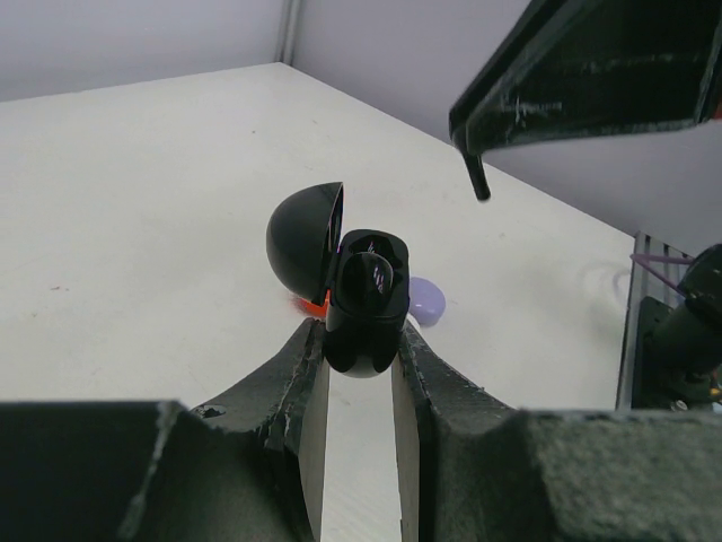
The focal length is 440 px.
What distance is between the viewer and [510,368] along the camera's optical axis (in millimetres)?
389

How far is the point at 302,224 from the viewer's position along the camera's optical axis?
10.6 centimetres

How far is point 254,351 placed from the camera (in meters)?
0.330

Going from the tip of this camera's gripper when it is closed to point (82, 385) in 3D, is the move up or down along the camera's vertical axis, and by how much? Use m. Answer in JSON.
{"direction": "down", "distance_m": 0.051}

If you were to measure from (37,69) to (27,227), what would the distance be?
282mm

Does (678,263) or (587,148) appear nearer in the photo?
(678,263)

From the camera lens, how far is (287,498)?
71 millimetres

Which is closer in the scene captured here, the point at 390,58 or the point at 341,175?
the point at 341,175

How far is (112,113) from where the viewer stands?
1.754ft

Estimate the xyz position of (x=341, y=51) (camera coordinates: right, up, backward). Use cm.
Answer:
(-3.8, 41.9, -82.3)

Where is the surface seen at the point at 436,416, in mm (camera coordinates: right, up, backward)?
(12, -22, -70)

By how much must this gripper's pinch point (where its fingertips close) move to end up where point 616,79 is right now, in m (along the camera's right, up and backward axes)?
(0.089, 0.086, -0.003)

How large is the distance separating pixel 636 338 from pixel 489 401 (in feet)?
1.564

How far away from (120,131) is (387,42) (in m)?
0.484

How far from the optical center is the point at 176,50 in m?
0.664

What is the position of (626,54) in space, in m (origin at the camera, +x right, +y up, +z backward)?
(0.090, 0.075, -0.149)

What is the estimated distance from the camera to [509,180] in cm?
71.1

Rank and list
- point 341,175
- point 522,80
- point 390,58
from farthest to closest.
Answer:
point 390,58, point 341,175, point 522,80

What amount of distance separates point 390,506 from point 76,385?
210 mm

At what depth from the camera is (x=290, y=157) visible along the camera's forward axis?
57.2 centimetres

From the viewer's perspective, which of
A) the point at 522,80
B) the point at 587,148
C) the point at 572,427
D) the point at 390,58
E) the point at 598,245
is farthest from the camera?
the point at 390,58

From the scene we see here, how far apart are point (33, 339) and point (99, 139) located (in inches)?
11.23

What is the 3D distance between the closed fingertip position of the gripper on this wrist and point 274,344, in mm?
205

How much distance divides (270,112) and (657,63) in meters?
0.589

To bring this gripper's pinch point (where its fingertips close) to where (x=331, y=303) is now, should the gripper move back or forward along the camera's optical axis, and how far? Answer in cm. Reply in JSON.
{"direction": "back", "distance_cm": 3.8}

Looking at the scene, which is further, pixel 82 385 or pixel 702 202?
pixel 702 202

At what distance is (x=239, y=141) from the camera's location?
1.859ft
